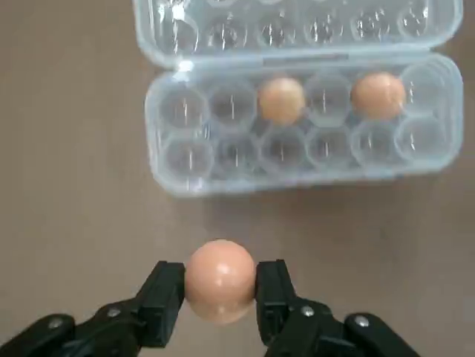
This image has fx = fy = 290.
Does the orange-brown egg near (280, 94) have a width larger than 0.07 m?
no
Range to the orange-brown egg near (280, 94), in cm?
26.1 cm
